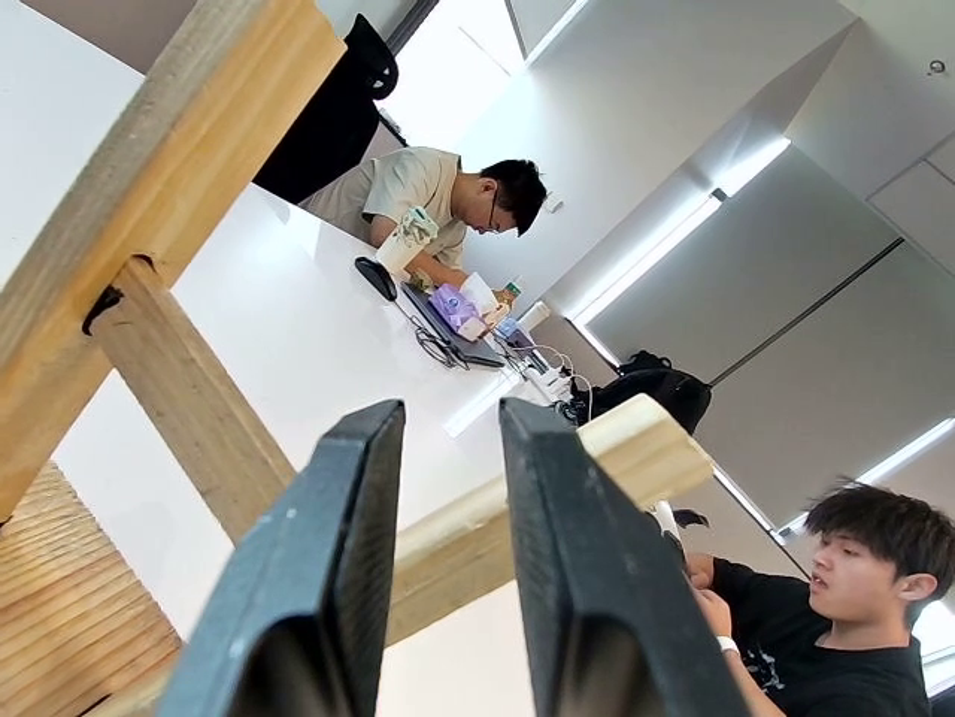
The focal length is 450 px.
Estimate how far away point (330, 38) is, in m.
0.135
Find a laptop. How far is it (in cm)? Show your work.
Location: (475, 351)
Edge pixels: (405, 295), (493, 367)
Span in the image = sqrt((493 - 405)**2 + (367 - 295)**2) = 114 px
Physical span ~ 28.1 cm
Distance = focal length * physical span / span in the image = 450 * 28.1 / 114 = 110.9 cm
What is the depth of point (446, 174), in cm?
124.6
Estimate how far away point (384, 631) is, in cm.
8.4
